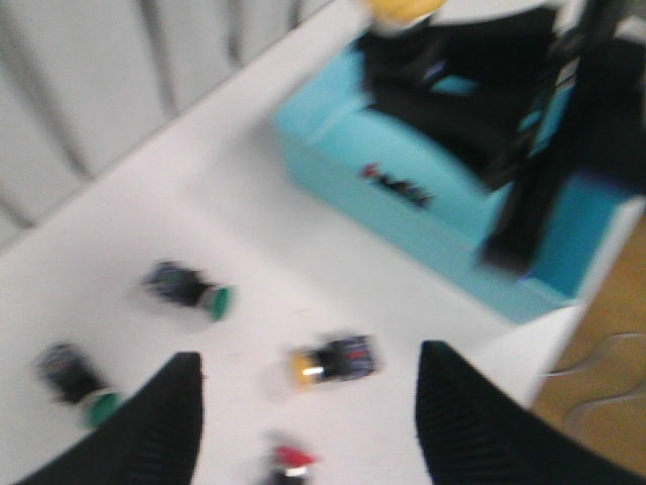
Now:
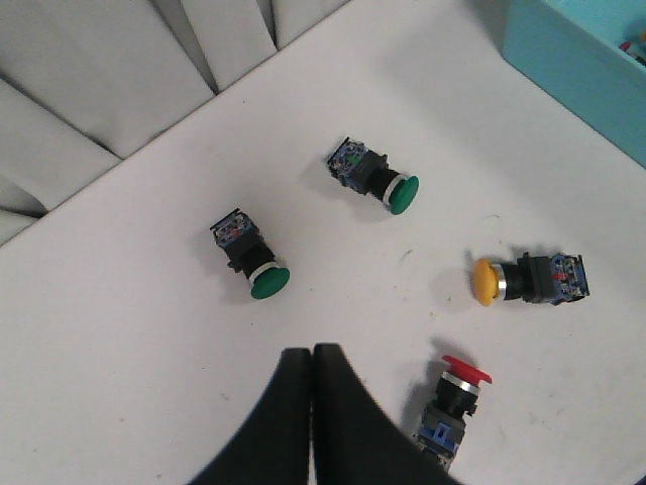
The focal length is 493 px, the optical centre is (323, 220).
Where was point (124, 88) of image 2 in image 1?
out of view
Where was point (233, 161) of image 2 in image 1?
[52, 294]
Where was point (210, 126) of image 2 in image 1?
[25, 263]
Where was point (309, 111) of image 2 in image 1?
[129, 237]
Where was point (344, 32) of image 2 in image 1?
[157, 164]
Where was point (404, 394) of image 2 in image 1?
out of view
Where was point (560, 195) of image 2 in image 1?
[353, 284]
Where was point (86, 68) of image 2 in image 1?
out of view
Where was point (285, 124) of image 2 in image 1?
[105, 252]
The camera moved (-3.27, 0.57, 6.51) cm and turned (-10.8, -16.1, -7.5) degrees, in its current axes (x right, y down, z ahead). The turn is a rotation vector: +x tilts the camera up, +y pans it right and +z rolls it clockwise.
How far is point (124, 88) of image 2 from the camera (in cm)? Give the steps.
Match in image 1: out of view, so can't triangulate
Estimated depth ≈ 40.6 cm
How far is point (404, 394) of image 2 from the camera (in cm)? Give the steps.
Match in image 1: out of view, so can't triangulate
Estimated depth ≈ 38.8 cm
